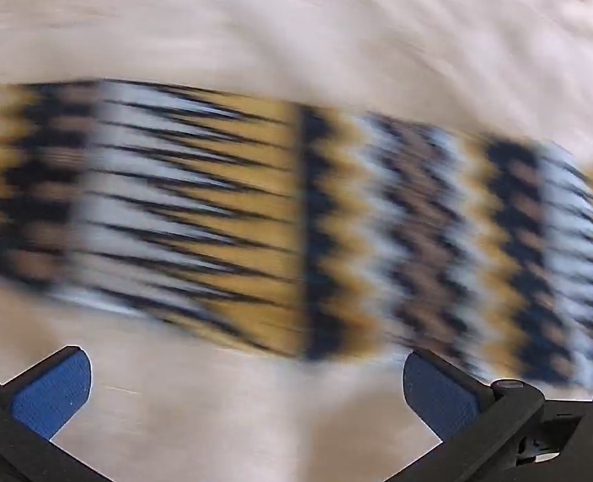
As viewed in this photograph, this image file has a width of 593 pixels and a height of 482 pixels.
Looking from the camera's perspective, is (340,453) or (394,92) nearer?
(340,453)

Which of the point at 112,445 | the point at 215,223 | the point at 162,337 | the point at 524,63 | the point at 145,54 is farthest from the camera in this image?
the point at 524,63

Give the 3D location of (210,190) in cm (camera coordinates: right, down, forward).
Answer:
(-3.8, -2.3, 21.8)

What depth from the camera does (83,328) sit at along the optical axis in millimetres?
171

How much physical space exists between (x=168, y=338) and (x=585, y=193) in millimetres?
273

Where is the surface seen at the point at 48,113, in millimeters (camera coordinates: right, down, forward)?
(-115, -60, 207)

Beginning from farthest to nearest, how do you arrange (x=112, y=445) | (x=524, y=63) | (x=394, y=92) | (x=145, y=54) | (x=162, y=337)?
1. (x=524, y=63)
2. (x=394, y=92)
3. (x=145, y=54)
4. (x=162, y=337)
5. (x=112, y=445)

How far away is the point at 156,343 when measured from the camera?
182mm

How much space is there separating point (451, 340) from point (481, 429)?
15.0 cm

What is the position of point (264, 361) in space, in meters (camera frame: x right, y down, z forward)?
(-0.012, 0.049, 0.198)

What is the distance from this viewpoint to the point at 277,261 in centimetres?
21.5

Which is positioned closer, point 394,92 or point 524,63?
point 394,92

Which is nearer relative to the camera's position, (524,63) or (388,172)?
(388,172)

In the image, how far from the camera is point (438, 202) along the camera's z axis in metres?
0.254

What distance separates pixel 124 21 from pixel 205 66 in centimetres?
5.8

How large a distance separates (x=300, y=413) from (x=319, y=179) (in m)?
0.110

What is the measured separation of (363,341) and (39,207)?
14.8 cm

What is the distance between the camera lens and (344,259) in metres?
0.225

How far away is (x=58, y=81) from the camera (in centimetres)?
22.2

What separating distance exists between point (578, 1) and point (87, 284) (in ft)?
1.842

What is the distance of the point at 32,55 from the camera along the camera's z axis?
0.226m

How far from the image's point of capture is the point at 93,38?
241 mm

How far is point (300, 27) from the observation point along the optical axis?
0.293 m
